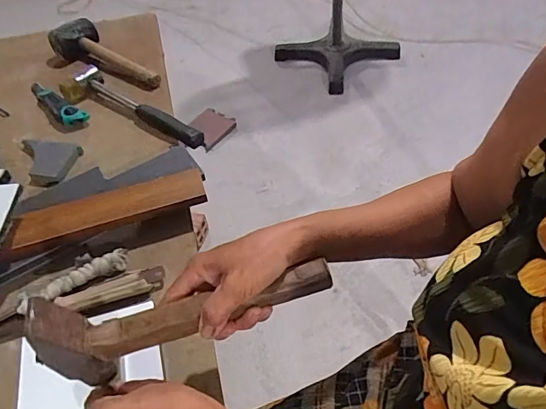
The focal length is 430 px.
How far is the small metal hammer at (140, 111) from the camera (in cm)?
72.0
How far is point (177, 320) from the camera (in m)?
0.353
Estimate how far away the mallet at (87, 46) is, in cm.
80.8
